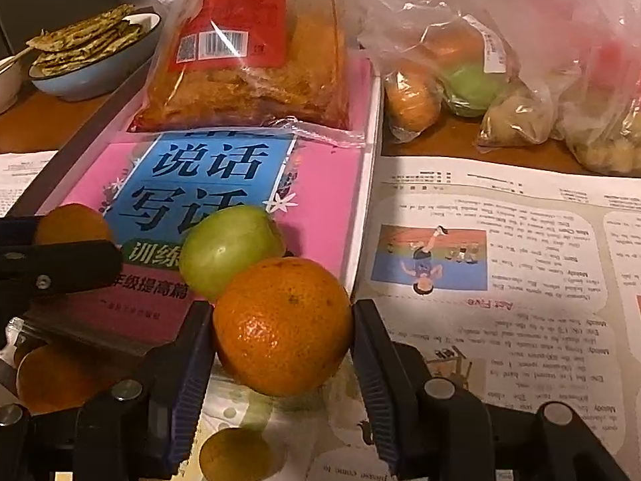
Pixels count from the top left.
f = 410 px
Q: With one ping from a sonar on the camera, would it pick up the echo off the paler green fruit seen at (x=235, y=237) after the one off the brighter orange seen at (x=283, y=317)?
A: Yes.
Q: If a torch held at the camera lights two identical objects, which ends up lit more weakly, the brighter orange seen at (x=283, y=317) or the paler green fruit seen at (x=235, y=237)?
A: The paler green fruit.
